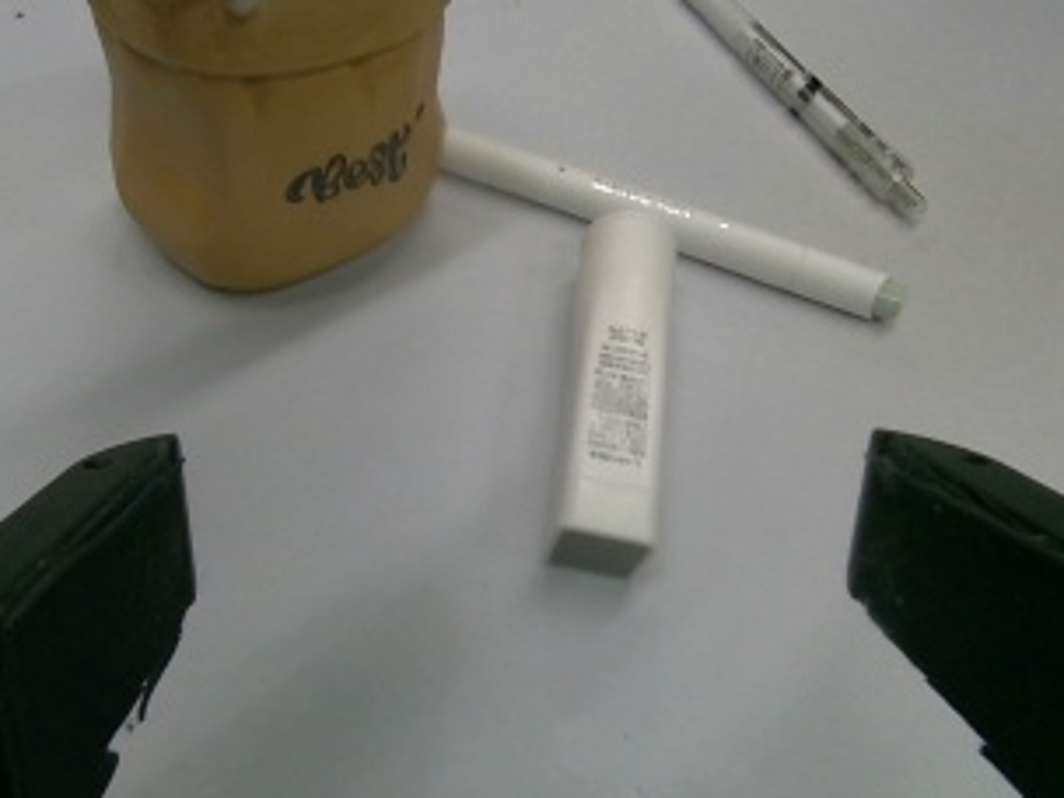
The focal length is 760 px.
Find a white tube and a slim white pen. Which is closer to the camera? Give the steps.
White tube: pixel (614, 446), depth ≈ 15.5 cm
Slim white pen: pixel (852, 288), depth ≈ 20.1 cm
Compare the depths: 15.5 < 20.1
Closer to the camera: white tube
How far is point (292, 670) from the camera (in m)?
0.146
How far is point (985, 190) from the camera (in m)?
0.247
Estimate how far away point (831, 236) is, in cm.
22.7
